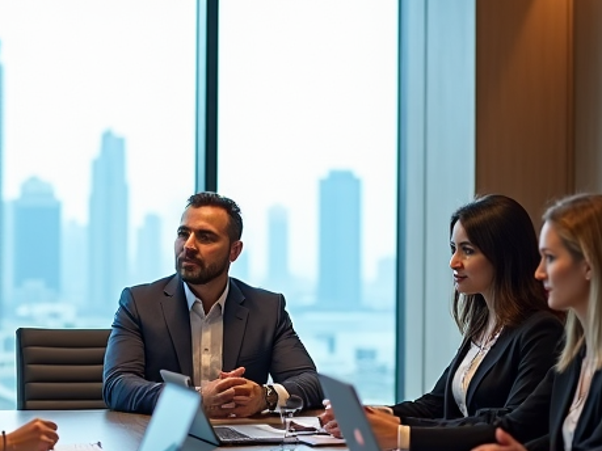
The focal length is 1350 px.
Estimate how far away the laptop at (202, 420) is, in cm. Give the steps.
Edge pixels: (160, 372), (282, 441)
Physical size ≈ 39.5 cm
Size in pixels = √((282 - 160)² + (441 - 372)²) = 140 px
Distance = focal length · physical size / size in pixels = 1350 · 39.5 / 140 = 380.9 cm
